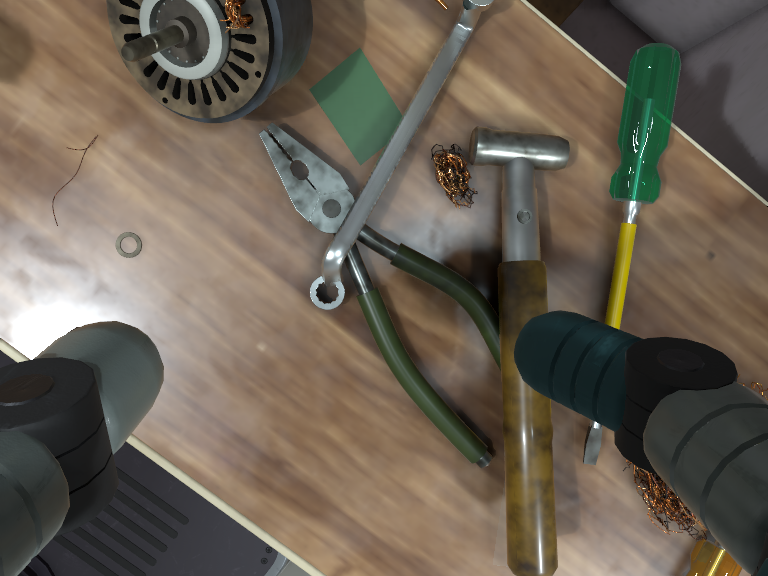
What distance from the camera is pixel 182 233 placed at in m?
0.393

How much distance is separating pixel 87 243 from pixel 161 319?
0.059 meters

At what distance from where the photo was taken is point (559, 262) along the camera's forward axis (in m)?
0.405

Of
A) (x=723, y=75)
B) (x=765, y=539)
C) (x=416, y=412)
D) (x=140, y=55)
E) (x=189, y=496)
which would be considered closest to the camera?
(x=765, y=539)

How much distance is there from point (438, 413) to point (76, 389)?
0.851ft

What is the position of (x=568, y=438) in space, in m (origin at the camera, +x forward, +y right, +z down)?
(0.412, 0.109, 0.089)

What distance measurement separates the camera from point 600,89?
0.399 m

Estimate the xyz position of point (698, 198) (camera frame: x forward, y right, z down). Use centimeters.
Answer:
(40.7, 18.4, -5.2)

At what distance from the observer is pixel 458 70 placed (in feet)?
1.295

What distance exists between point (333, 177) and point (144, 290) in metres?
0.125

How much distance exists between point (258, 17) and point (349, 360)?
191mm

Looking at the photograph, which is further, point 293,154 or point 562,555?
point 562,555

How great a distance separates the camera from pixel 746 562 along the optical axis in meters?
0.135

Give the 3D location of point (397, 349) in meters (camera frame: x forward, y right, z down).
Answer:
(0.390, 0.008, 0.035)

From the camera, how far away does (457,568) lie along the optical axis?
414 millimetres

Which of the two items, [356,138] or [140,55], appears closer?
[140,55]

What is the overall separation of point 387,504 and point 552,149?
0.224 m

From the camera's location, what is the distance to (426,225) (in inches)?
15.73

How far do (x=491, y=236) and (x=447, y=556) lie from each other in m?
0.191

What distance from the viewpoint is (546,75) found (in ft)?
1.304

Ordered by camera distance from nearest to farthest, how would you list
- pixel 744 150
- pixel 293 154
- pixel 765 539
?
pixel 765 539, pixel 293 154, pixel 744 150

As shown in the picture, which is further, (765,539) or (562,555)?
(562,555)

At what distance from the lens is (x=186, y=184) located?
15.40 inches
